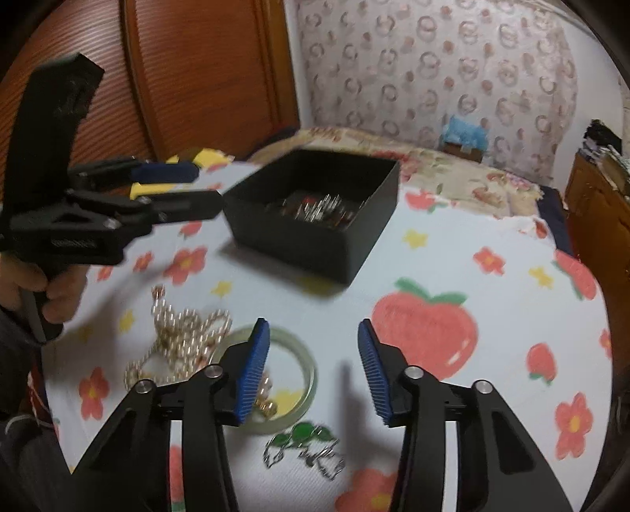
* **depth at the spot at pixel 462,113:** 51.8 inches.
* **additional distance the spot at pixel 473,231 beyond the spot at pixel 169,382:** 2.8 inches.
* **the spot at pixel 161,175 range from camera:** 6.4 inches.
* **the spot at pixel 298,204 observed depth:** 10.9 inches.
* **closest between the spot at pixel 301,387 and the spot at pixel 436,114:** The spot at pixel 301,387.
